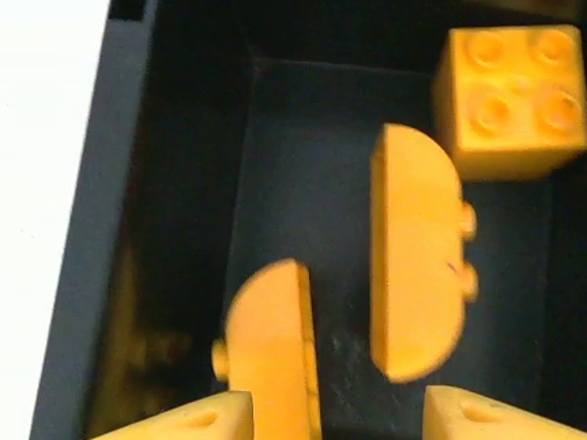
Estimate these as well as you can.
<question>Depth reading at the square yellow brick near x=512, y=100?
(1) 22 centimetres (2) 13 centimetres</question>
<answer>(2) 13 centimetres</answer>
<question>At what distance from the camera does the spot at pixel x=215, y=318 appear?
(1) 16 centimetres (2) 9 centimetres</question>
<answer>(1) 16 centimetres</answer>
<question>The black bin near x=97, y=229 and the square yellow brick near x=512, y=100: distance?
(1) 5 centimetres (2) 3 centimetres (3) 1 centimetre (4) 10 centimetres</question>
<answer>(4) 10 centimetres</answer>
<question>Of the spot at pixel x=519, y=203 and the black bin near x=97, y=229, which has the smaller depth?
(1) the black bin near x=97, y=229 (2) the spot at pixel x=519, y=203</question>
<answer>(1) the black bin near x=97, y=229</answer>
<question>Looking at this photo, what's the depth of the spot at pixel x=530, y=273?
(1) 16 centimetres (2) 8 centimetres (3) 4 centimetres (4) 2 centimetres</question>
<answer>(1) 16 centimetres</answer>
